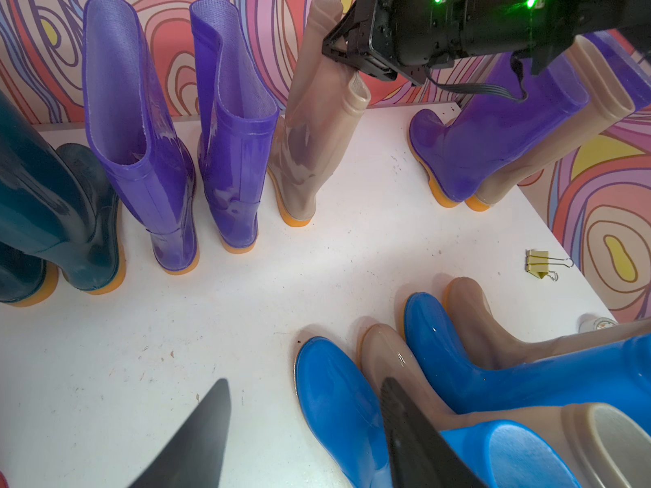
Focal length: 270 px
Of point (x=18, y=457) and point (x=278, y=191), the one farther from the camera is point (x=278, y=191).
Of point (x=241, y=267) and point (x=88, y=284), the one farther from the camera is point (x=241, y=267).
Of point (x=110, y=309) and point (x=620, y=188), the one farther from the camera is point (x=620, y=188).
